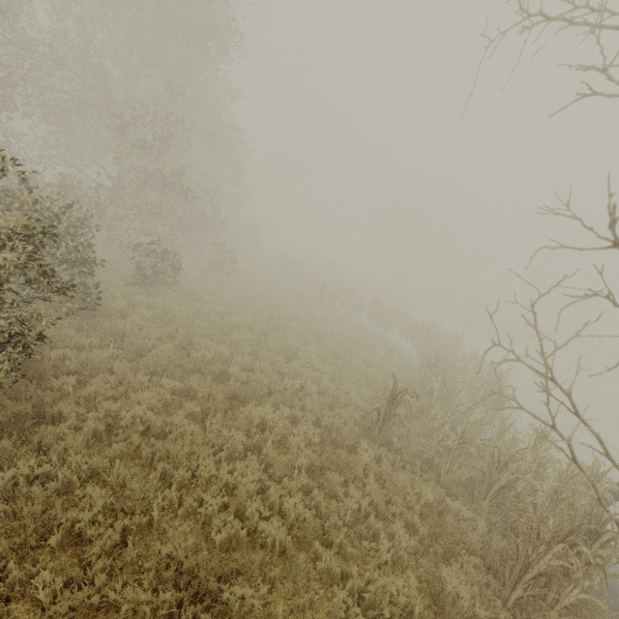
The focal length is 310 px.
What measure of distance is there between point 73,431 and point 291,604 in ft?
14.6

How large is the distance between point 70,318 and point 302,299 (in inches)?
509

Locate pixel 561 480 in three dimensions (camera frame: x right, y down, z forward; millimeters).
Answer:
(4729, 3204, 5809)

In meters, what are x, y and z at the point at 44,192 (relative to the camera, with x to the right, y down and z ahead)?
(-12.51, -5.51, 14.63)

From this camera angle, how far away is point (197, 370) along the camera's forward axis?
887cm

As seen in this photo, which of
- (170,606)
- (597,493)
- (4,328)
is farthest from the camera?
(4,328)

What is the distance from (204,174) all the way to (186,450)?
24.5 metres

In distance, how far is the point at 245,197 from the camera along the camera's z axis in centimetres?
2991

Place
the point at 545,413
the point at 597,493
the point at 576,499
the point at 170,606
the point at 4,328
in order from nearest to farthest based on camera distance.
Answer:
the point at 597,493 → the point at 170,606 → the point at 4,328 → the point at 576,499 → the point at 545,413

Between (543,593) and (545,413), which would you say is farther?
(545,413)

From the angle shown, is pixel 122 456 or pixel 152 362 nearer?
pixel 122 456

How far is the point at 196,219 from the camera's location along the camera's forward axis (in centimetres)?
2081

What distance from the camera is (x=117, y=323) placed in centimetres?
908

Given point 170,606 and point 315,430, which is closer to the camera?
point 170,606

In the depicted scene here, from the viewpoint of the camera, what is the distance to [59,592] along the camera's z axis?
3.35 meters

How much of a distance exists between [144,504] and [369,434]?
5.15 meters

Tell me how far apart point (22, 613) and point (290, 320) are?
41.9 feet

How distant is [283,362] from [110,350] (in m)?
5.14

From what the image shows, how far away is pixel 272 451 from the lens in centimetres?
645

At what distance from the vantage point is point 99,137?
20.0 metres

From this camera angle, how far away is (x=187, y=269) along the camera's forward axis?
759 inches

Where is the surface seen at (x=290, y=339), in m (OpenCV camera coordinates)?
(-0.82, 1.32, 13.39)
